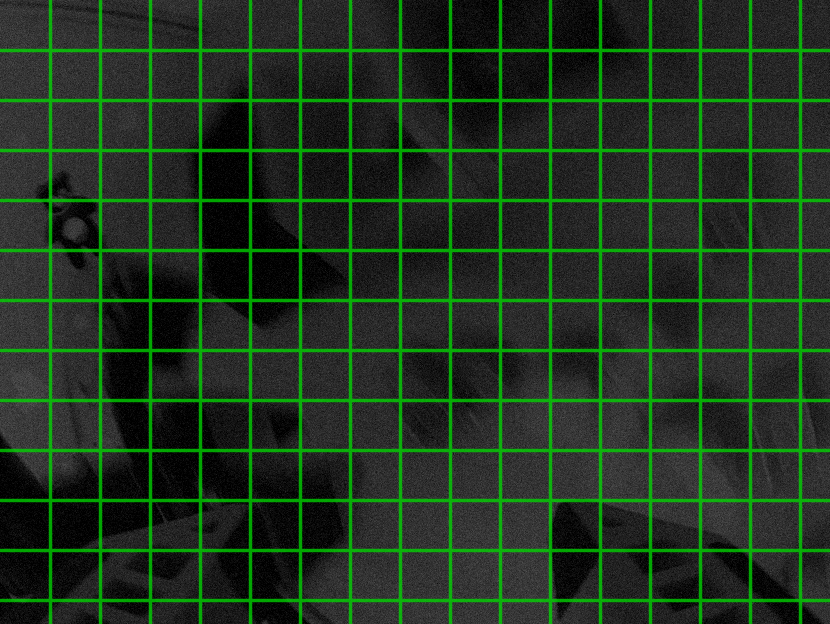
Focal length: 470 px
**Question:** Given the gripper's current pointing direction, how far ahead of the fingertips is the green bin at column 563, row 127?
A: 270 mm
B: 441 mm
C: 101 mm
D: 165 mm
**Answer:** D: 165 mm

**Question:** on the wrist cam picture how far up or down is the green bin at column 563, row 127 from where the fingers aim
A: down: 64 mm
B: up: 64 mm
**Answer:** B: up: 64 mm

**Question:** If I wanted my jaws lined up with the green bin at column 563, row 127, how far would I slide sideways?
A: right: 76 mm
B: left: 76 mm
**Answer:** A: right: 76 mm

